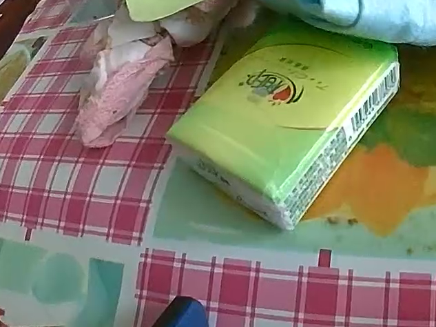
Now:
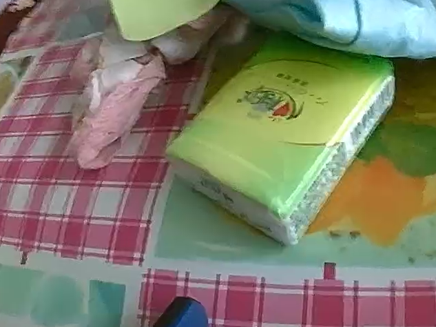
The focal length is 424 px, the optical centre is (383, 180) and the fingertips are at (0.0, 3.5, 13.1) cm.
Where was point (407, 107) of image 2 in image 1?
[413, 95]
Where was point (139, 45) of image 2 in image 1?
[147, 26]
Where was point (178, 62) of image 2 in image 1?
[187, 45]
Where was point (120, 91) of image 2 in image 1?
[125, 70]
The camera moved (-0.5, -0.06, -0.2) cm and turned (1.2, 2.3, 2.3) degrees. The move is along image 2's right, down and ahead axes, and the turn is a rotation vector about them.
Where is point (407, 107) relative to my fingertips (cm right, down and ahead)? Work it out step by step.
In image 1: (413, 95)
Lens distortion: small
With the camera's turn undone = (413, 95) rotated by (-1.2, -2.3, -2.3) degrees = (393, 104)
Shift in x = 393 - 407 = -14 px
Pixels from centre = 393 - 383 = 10 px
Depth = (focal length * move right - pixels from centre * move ahead) / shift = (424 * (-0.5) - 10 * (-0.2)) / (-14) = (-212 - (-2)) / (-14) = -210 / (-14) = 15.0 cm
Right of the camera = (x - centre x) * depth / focal length = (407 - 383) * 15.0 / 424 = 0.8 cm
Down from the camera = (y - centre y) * depth / focal length = (107 - 180) * 15.0 / 424 = -2.6 cm
From the fingertips = (right, down, depth) - fingertips = (0.8, -2.6, 15.0) - (0.0, 3.5, 13.1) = (0.8, -6.1, 1.9) cm
Between the fingers? no
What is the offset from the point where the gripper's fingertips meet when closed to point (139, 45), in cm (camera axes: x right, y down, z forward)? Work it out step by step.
In image 1: (147, 26)
Lens distortion: too large to triangulate
Estimated depth ~ 13.6 cm
Right of the camera ~ -9.3 cm
Down from the camera ~ -5.2 cm
From the fingertips = (right, down, depth) - fingertips = (-9.3, -5.2, 13.6) - (0.0, 3.5, 13.1) = (-9.3, -8.7, 0.5) cm
Between the fingers? no
